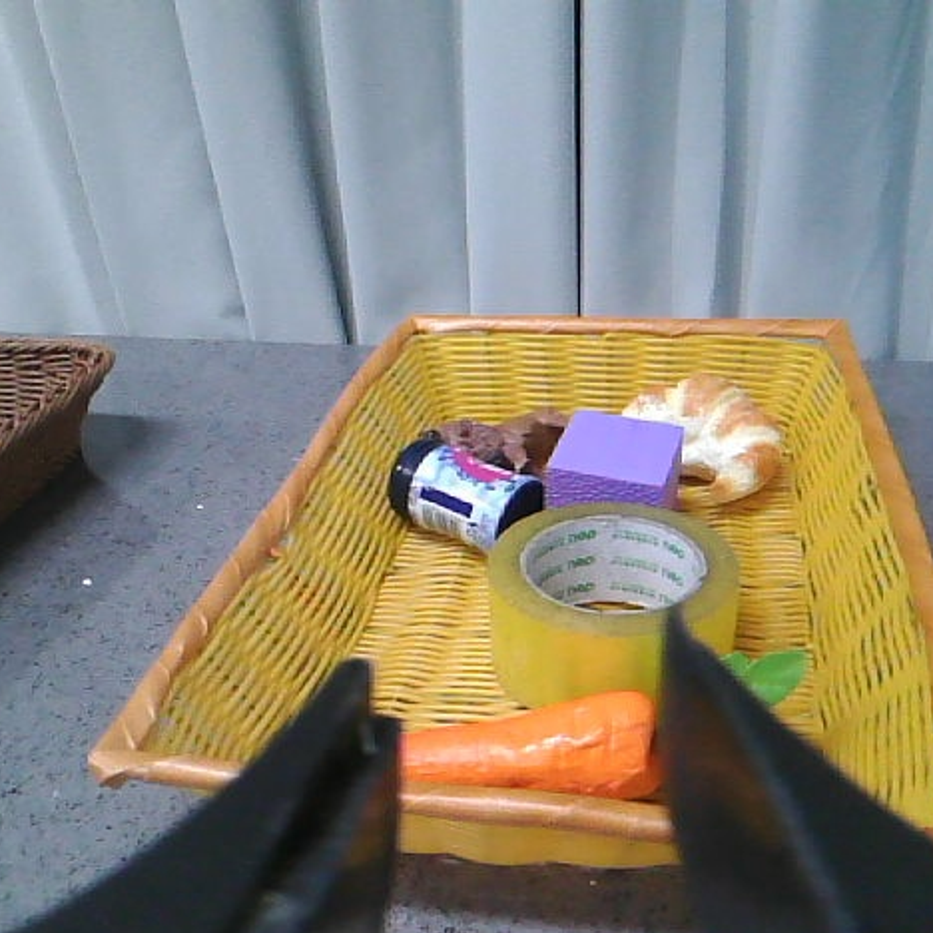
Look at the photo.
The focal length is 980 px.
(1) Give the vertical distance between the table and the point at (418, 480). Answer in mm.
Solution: 46 mm
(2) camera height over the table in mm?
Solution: 309 mm
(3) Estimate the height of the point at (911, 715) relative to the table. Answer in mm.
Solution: 60 mm
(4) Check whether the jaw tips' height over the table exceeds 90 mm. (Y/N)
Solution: Y
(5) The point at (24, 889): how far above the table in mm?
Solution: 0 mm
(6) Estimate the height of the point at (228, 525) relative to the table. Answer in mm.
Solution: 0 mm
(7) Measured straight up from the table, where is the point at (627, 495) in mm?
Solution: 54 mm
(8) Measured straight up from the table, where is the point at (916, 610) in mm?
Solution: 68 mm
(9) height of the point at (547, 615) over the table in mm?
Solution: 60 mm
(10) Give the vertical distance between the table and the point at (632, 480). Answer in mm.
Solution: 63 mm
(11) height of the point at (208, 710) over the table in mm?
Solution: 52 mm
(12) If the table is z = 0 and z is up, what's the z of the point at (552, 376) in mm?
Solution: 44 mm
